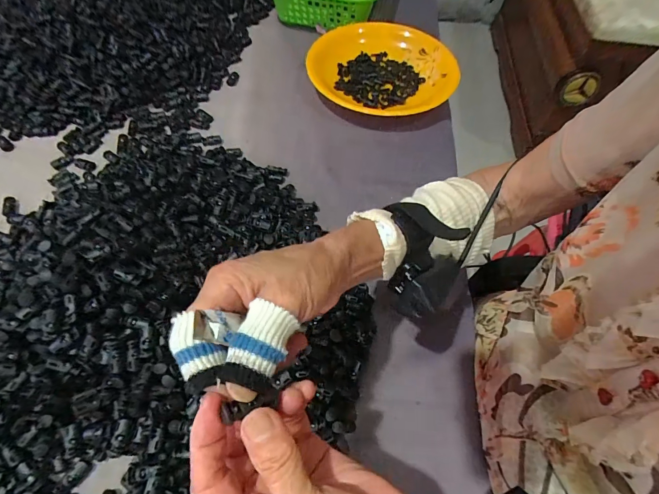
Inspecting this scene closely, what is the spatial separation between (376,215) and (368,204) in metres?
0.238

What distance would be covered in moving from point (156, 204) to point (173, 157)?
0.091 metres

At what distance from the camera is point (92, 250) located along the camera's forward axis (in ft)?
1.191

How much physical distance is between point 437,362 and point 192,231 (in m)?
0.314

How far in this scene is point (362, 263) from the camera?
259mm

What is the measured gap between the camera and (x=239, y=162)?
492mm

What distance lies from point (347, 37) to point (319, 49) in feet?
0.303

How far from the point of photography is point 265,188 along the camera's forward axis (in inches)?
17.84

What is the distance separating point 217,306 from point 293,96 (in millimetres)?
484

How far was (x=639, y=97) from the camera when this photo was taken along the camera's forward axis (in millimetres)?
212

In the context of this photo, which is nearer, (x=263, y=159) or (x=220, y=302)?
(x=220, y=302)

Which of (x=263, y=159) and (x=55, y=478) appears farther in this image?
(x=263, y=159)

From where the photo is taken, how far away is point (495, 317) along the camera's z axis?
1.292 ft

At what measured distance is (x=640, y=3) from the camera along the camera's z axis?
2.840 ft

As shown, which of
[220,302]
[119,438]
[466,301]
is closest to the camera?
[220,302]

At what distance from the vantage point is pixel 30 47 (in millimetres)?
579

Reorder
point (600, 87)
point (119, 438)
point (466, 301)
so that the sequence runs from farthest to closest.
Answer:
1. point (600, 87)
2. point (466, 301)
3. point (119, 438)

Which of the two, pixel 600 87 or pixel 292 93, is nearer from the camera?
pixel 292 93

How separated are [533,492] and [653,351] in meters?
0.166

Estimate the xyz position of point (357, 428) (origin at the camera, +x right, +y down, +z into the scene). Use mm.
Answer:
(27, 174, 337)

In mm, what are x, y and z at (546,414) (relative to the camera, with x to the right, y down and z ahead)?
(179, 138, 284)

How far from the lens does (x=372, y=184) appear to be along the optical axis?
49.6 cm

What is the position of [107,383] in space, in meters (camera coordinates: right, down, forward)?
(-0.197, 0.122, 0.321)
